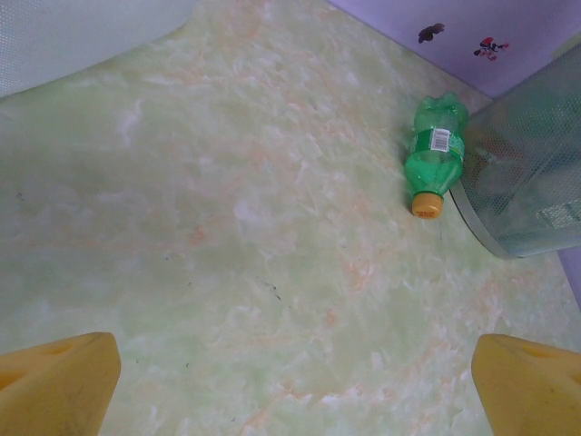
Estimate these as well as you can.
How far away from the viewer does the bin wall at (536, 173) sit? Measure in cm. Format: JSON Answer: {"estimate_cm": 38.9}
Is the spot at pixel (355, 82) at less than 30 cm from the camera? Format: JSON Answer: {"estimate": false}
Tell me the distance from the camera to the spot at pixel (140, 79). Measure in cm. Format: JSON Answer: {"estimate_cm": 25.5}
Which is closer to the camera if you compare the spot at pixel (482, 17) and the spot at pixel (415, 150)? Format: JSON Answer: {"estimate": "spot at pixel (415, 150)"}
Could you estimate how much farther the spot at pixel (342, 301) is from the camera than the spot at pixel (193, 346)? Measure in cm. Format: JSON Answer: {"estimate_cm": 8.1}
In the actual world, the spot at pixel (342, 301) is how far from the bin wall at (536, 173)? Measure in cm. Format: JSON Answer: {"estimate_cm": 27.3}
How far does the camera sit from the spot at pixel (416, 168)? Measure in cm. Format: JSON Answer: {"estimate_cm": 38.9}
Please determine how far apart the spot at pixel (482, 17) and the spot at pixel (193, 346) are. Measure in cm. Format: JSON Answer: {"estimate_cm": 63.9}
